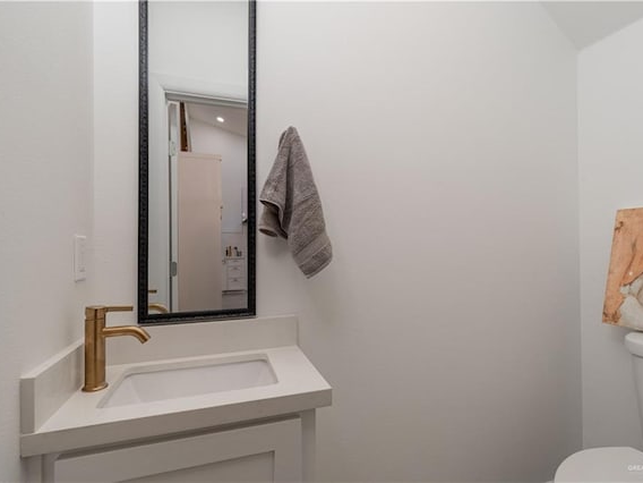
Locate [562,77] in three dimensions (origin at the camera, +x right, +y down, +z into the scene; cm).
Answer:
(122, -83, 153)

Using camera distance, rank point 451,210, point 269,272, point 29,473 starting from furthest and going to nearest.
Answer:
point 451,210
point 269,272
point 29,473

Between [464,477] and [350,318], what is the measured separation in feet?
2.91

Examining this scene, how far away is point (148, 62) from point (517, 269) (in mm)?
1674

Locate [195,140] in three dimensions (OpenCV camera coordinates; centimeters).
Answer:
(-41, -33, 103)

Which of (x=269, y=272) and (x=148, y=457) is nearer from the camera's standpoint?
(x=148, y=457)

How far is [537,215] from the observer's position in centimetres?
146

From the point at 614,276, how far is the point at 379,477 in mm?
1297

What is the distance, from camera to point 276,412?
2.34 ft

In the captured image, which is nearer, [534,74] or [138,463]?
[138,463]

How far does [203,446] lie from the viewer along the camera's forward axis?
0.67m

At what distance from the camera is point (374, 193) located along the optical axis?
4.02ft

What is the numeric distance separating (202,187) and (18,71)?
49 cm

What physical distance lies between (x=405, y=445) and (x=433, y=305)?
567 millimetres

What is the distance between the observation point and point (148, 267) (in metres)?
0.98

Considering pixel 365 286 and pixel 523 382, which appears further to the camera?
pixel 523 382

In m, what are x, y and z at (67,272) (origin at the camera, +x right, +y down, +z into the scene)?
(-0.63, 0.08, 0.80)

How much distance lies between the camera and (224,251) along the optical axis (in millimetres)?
1057

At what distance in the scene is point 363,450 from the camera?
3.92 feet

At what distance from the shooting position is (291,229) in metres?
1.02

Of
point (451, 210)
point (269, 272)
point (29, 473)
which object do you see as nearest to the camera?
point (29, 473)

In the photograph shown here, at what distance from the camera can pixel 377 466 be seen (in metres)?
1.20

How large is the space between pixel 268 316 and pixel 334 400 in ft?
1.38
